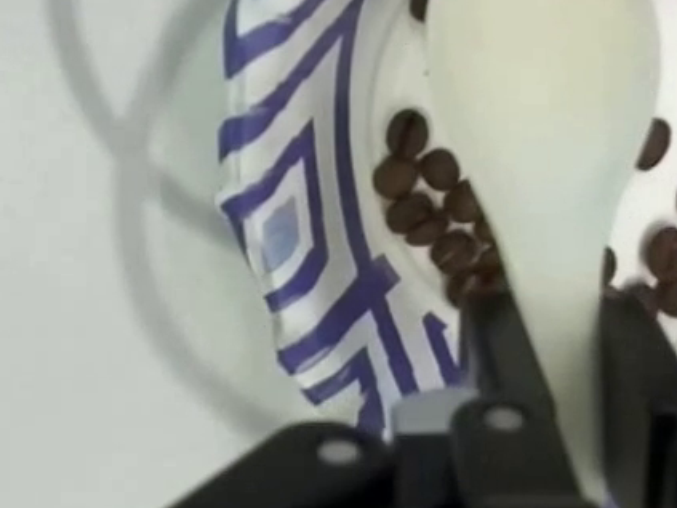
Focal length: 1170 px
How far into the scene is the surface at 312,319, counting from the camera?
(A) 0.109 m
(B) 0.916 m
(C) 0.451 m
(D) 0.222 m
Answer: D
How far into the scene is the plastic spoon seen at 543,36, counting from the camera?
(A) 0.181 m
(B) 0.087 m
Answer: A
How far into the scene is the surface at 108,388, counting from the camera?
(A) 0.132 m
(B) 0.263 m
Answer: B
